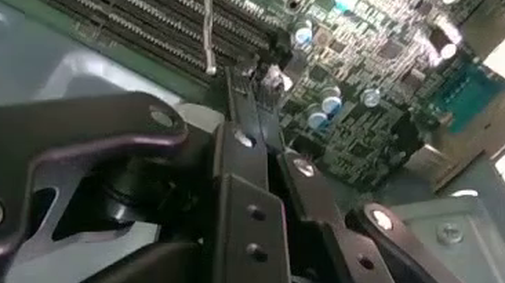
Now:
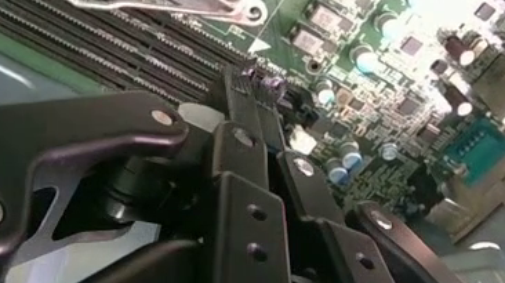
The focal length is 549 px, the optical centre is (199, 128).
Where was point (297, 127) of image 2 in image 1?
[273, 67]
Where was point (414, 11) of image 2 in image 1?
out of view
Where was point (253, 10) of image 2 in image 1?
out of view
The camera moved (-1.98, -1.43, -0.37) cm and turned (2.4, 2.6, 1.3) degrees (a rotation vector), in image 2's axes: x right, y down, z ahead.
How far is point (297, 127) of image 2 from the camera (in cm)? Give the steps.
Same point in image 1: (273, 67)
Lens distortion: small
Corrected for the turn = (273, 67) rotated by (-2.4, -2.6, -1.3) degrees = (246, 89)
Parallax in x = 246 - 297 = -51 px
Pixels from centre = 246 - 199 = 47 px
Depth = (focal length × move right - pixels from centre × move ahead) / parallax = (549 × (-1.98) - 47 × (-0.37)) / (-51) = (-1087.02 - (-17.39)) / (-51) = -1069.63 / (-51) = 21.0 cm
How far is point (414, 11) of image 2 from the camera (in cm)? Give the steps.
Same point in image 1: out of view, so can't triangulate
Depth by eye ≈ 19.9 cm
